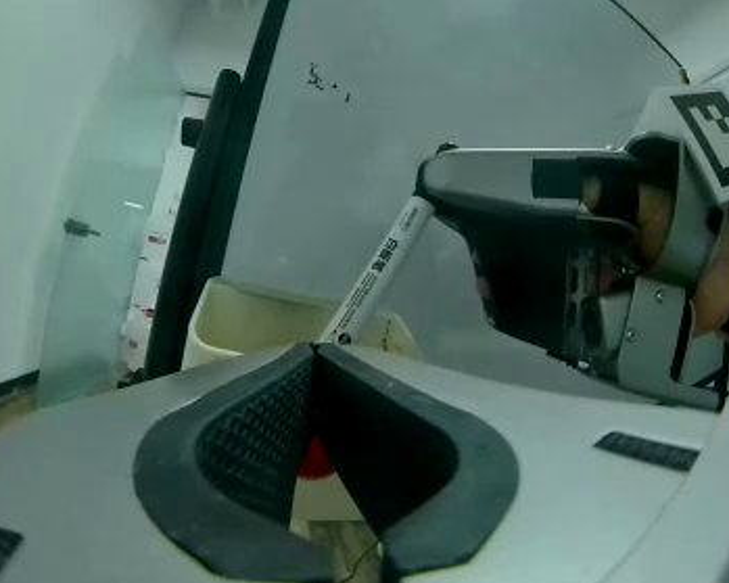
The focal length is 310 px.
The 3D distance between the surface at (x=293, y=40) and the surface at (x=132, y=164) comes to 233.8cm.
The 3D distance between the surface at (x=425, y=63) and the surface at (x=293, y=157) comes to 18.8cm.
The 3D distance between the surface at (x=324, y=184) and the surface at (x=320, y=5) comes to 19.9cm.
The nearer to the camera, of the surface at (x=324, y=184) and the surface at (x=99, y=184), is the surface at (x=324, y=184).
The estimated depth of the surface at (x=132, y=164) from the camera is 178.3cm.
